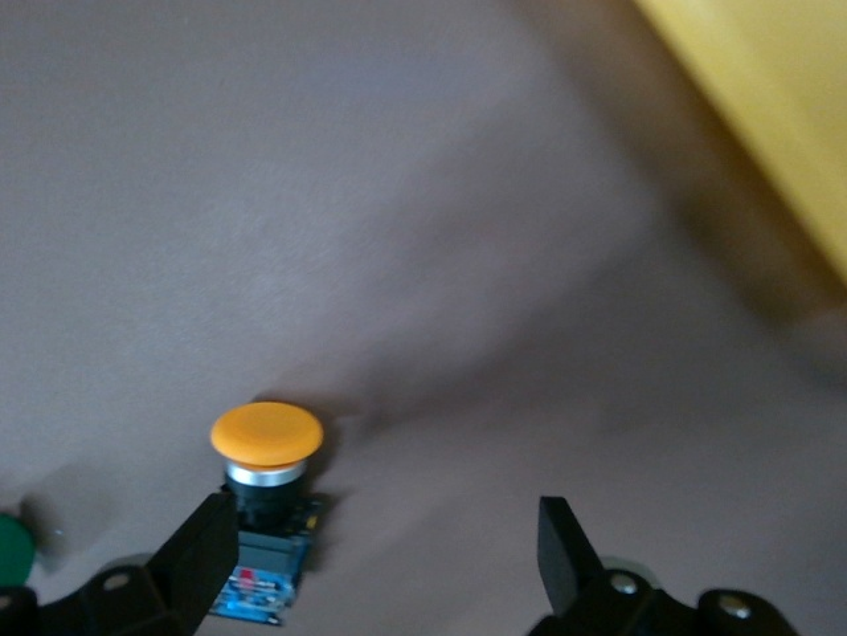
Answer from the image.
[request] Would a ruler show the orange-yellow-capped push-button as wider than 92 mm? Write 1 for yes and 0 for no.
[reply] 0
